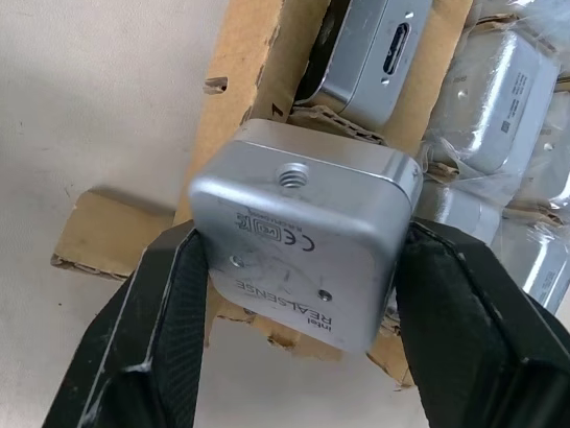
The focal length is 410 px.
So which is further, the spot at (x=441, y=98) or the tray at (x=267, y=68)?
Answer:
spot at (x=441, y=98)
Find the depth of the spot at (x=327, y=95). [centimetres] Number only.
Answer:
9.8
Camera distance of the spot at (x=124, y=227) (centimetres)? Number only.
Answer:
10.3
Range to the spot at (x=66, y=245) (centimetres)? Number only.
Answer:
9.4
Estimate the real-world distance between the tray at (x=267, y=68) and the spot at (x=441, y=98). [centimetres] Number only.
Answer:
5.4
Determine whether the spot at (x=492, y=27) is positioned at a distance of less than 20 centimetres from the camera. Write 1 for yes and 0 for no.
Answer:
1
